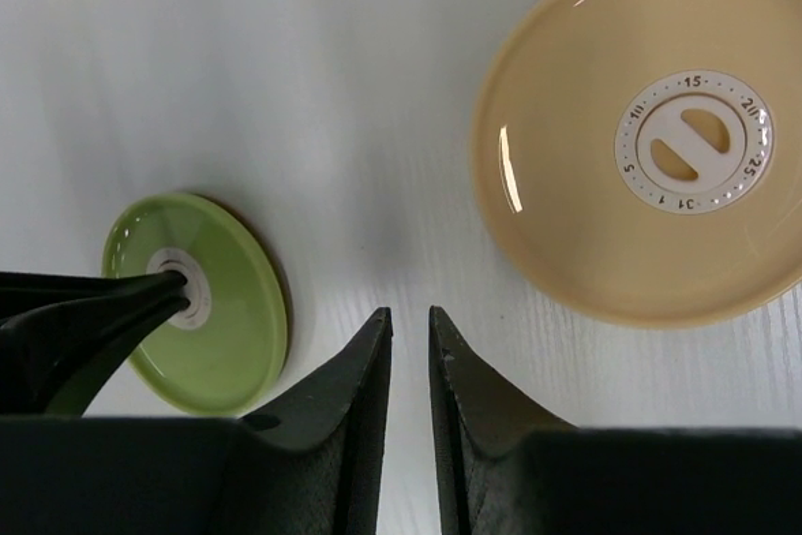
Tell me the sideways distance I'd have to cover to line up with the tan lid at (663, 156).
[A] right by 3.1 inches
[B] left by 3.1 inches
A
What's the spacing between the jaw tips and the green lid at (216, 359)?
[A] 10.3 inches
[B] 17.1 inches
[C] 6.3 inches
C
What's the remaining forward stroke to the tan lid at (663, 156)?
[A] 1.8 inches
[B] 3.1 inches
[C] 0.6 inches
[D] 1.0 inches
A
